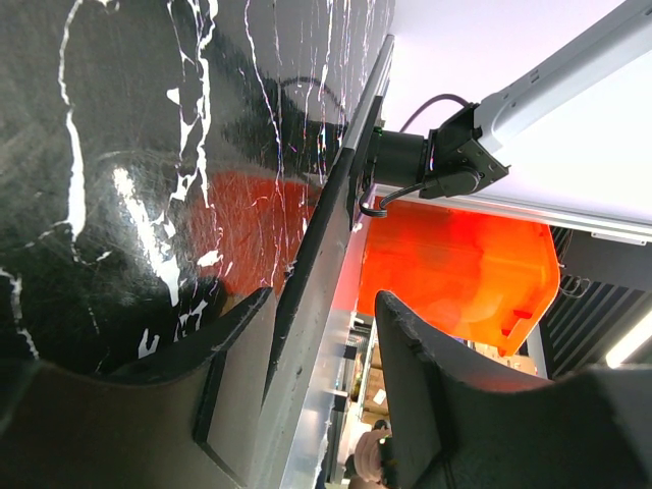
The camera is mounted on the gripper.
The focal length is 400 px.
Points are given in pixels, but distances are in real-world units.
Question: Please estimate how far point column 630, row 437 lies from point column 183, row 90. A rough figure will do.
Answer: 0.09 m

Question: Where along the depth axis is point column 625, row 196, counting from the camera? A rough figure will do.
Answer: 0.83 m

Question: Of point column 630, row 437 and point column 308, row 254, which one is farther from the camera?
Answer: point column 308, row 254

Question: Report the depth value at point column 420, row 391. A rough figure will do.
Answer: 0.08 m

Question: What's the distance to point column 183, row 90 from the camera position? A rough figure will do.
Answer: 0.09 m

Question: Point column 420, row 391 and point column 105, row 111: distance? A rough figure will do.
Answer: 0.08 m

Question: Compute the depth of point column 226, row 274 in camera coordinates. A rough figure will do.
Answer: 0.13 m

